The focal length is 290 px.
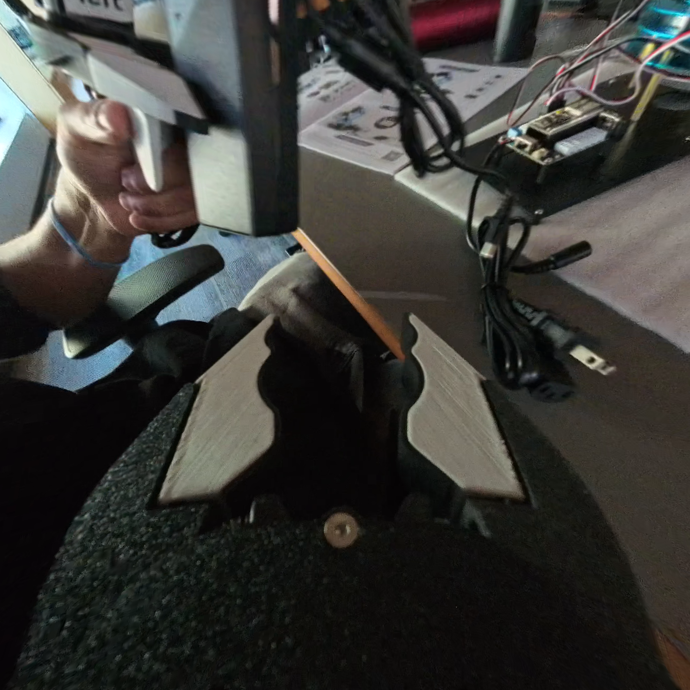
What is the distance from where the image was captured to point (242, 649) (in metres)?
0.04

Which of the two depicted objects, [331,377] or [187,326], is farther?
[187,326]

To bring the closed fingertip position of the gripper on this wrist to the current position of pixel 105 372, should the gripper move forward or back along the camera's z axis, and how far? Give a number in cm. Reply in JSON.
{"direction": "forward", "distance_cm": 110.0}

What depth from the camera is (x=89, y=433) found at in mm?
217

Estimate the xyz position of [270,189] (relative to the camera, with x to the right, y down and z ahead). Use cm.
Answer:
(-3.6, -7.5, 13.9)

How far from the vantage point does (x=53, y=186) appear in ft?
8.52

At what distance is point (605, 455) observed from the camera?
14.6cm

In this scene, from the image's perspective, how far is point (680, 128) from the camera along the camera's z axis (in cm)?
24.9

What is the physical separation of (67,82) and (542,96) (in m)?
5.29

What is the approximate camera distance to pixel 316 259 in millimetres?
296

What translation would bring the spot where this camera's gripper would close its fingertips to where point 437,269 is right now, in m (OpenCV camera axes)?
(0.076, -0.046, 0.083)

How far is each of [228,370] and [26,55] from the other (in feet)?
16.36

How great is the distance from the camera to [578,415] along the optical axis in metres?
0.16

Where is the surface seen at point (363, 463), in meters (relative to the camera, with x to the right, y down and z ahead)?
(0.015, 0.092, 0.227)

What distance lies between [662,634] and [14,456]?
34.1 centimetres

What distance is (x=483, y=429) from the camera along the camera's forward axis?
75mm

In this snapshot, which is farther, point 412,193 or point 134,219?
point 412,193

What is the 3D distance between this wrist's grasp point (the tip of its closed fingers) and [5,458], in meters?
0.23

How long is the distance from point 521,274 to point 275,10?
0.20 meters

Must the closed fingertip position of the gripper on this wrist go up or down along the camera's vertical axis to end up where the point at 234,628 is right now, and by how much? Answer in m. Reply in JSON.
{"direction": "down", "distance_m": 0.055}

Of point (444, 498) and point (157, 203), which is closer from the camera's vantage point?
point (444, 498)

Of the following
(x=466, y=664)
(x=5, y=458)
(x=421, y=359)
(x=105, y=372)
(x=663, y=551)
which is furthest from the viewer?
(x=105, y=372)

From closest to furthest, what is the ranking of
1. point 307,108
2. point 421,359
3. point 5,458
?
point 421,359 < point 5,458 < point 307,108

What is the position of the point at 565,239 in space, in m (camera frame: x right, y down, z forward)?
(0.167, -0.080, 0.220)

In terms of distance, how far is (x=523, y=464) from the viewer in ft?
0.22

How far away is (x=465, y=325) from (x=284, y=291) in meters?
0.24
